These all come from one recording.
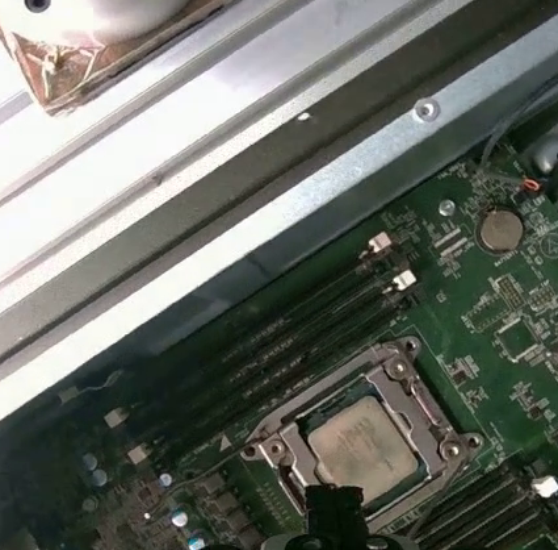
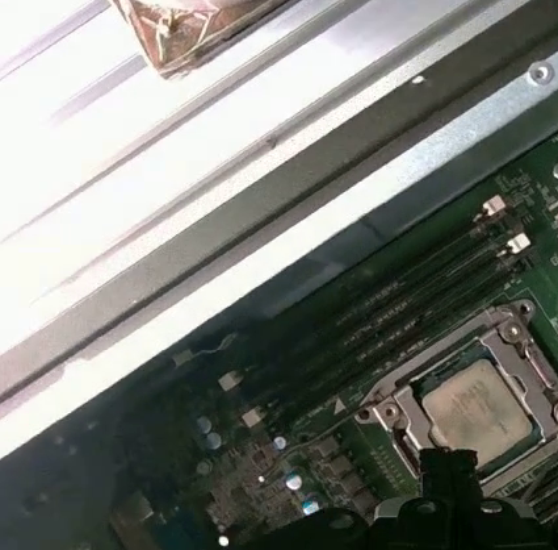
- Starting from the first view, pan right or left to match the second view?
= left
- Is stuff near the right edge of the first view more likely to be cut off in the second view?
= yes
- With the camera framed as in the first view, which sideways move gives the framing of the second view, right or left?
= left
